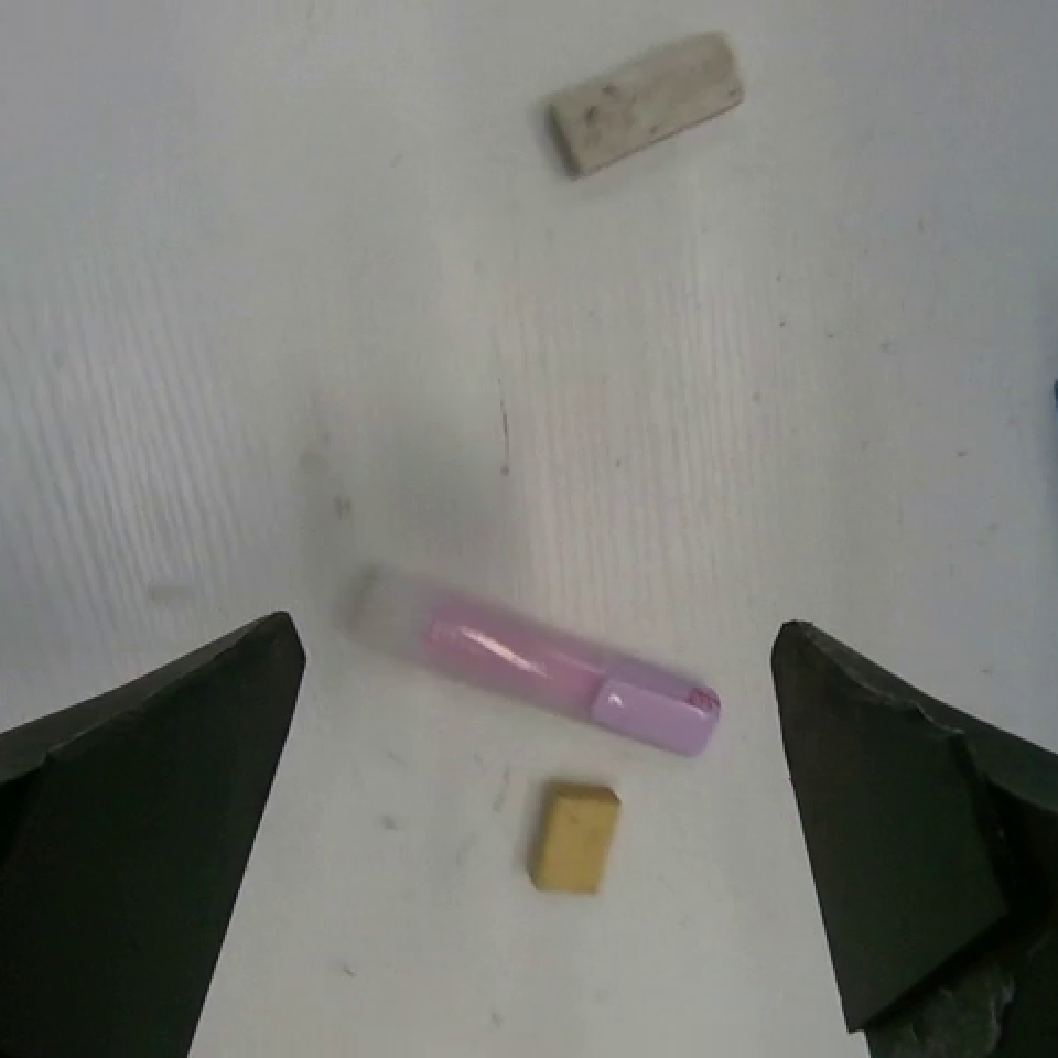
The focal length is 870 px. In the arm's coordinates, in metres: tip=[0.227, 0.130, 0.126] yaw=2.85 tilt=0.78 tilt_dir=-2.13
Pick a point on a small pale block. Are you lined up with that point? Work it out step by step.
Small pale block: at (686, 82)
Spot straight below the gripper: (453, 544)
Error right in the image ≈ 0.064 m
Error up in the image ≈ 0.132 m
Image right, in the arm's axes = (cos(yaw), sin(yaw)) = (cos(2.85), sin(2.85)) = (-0.958, 0.287)
Image up, in the arm's axes = (-sin(yaw), cos(yaw)) = (-0.287, -0.958)
Move = error right · image right + error up · image up = 0.064 · (-0.958, 0.287) + 0.132 · (-0.287, -0.958) = (-0.099, -0.108) m
Target = tip + move = (0.227, 0.130) + (-0.099, -0.108) = (0.128, 0.022) m
Length of the move = √((-0.099)² + (-0.108)²) = 0.147 m
Lined up (within 0.02 m)? 0.147 ≥ 0.02, so no
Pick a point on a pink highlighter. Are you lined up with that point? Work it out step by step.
Pink highlighter: at (461, 638)
Spot straight below the gripper: (453, 544)
Error right in the image ≈ 0.002 m
Error up in the image ≈ -0.029 m
Image right, in the arm's axes = (cos(yaw), sin(yaw)) = (cos(2.85), sin(2.85)) = (-0.958, 0.287)
Image up, in the arm's axes = (-sin(yaw), cos(yaw)) = (-0.287, -0.958)
Move = error right · image right + error up · image up = 0.002 · (-0.958, 0.287) + (-0.029) · (-0.287, -0.958) = (0.006, 0.028) m
Target = tip + move = (0.227, 0.130) + (0.006, 0.028) = (0.233, 0.158) m
Length of the move = √(0.006² + 0.028²) = 0.029 m
Lined up (within 0.02 m)? 0.029 ≥ 0.02, so no
